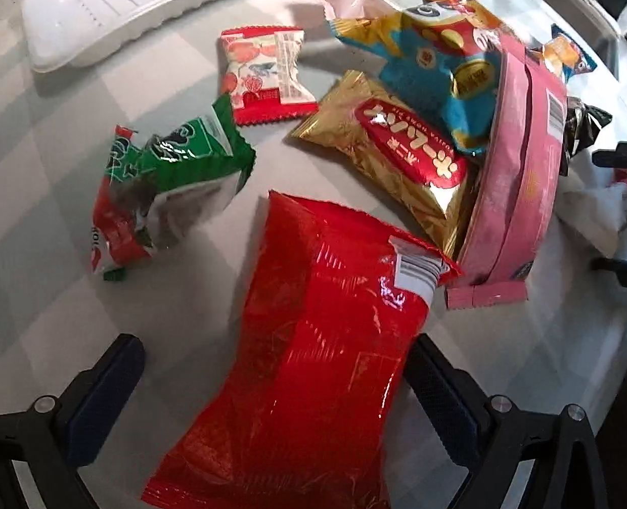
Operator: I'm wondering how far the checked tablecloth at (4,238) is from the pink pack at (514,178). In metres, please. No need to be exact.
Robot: 0.22 m
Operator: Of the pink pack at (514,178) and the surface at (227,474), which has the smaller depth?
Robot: the surface at (227,474)
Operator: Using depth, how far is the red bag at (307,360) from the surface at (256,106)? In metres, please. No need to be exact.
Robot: 0.10 m
